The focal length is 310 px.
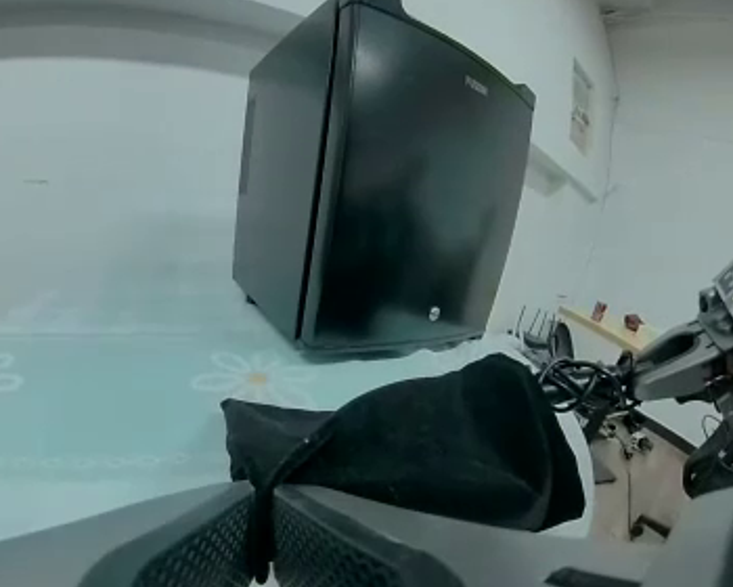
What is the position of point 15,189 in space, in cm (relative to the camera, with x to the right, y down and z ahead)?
(-84.6, -30.3, 46.3)

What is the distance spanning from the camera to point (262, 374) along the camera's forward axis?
0.366m

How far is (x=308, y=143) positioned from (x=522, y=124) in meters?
0.392

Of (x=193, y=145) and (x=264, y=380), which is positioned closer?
(x=264, y=380)

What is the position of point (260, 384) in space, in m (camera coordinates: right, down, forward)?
(-0.120, 0.107, 0.344)

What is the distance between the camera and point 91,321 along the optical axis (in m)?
0.367

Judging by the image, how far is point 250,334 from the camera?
0.464m

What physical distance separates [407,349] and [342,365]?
12.0cm

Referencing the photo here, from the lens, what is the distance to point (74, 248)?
597 millimetres

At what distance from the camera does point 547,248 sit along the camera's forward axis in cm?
229.9

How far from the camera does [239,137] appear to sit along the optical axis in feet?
2.679

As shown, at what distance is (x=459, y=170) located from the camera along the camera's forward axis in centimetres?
46.0

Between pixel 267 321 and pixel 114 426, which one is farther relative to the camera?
pixel 267 321

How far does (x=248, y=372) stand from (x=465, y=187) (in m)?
0.406

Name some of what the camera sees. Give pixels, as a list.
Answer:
- pinched cloth [287,447]

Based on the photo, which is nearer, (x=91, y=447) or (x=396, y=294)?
(x=91, y=447)

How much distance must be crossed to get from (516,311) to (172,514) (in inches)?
96.45

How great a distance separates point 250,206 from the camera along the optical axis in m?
0.575
